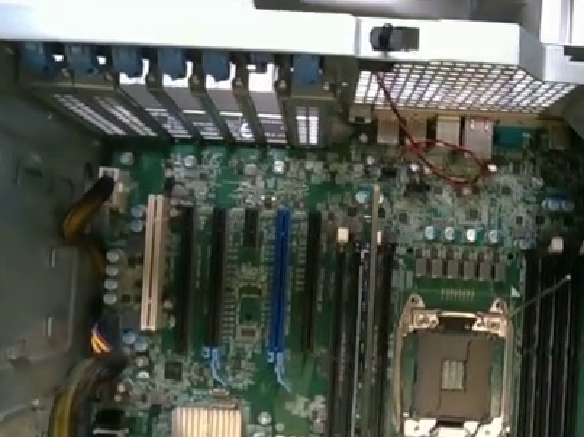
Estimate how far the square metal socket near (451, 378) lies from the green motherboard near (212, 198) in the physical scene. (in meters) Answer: 0.197
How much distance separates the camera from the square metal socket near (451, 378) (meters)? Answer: 0.363
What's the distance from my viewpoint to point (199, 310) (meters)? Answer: 0.374
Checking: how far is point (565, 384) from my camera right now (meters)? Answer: 0.358
